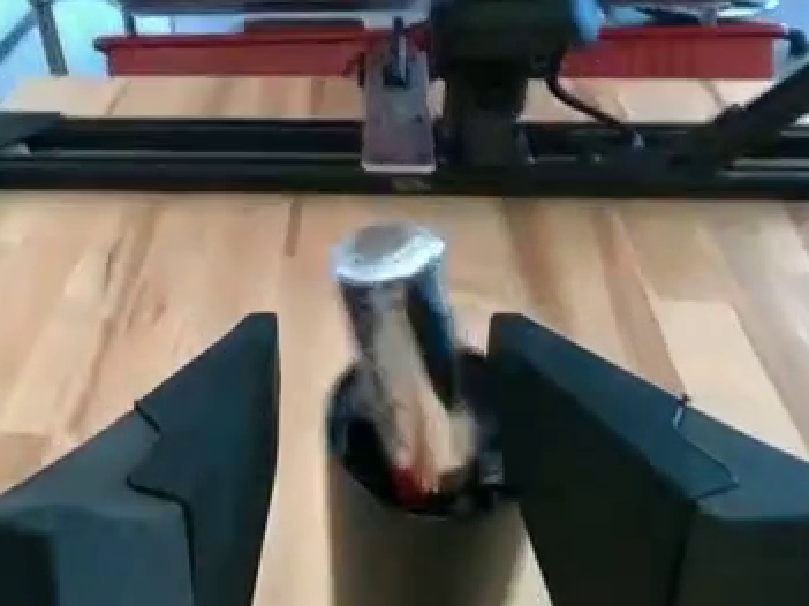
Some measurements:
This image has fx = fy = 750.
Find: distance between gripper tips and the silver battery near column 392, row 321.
~1.0 centimetres
